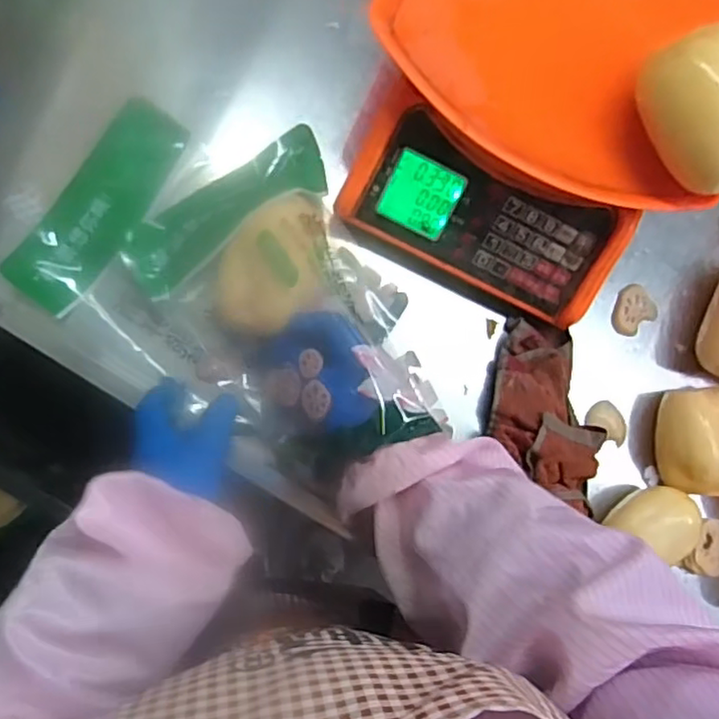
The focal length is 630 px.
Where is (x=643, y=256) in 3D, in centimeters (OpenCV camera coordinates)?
(26.2, -8.9, 62.3)

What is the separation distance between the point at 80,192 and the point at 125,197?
0.04m

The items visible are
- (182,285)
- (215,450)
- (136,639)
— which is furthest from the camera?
(182,285)

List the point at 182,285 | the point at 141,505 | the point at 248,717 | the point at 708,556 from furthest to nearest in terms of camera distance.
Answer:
the point at 708,556 → the point at 182,285 → the point at 141,505 → the point at 248,717

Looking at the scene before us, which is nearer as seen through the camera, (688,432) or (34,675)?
(34,675)

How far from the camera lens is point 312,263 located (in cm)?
50.1

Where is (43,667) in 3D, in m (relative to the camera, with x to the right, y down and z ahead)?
(-0.176, 0.170, 0.315)

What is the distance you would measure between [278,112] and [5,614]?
4.798 ft

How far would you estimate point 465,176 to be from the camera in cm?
53.9

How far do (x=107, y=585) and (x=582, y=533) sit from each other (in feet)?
0.97

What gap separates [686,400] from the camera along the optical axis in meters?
0.58

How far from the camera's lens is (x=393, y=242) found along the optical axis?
57.0cm

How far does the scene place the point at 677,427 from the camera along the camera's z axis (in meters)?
0.58

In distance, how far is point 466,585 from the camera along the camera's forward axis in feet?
1.28

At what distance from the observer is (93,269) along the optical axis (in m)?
0.55

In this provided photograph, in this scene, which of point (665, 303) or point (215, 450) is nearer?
point (215, 450)

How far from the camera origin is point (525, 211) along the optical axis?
0.54 meters

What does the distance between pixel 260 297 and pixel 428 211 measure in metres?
0.16

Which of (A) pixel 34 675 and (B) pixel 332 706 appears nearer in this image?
(B) pixel 332 706

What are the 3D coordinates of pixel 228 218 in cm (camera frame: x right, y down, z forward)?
(-11.0, -11.1, 53.8)

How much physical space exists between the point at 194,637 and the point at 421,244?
1.213 feet

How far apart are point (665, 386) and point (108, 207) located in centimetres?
54.2

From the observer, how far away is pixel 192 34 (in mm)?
1486
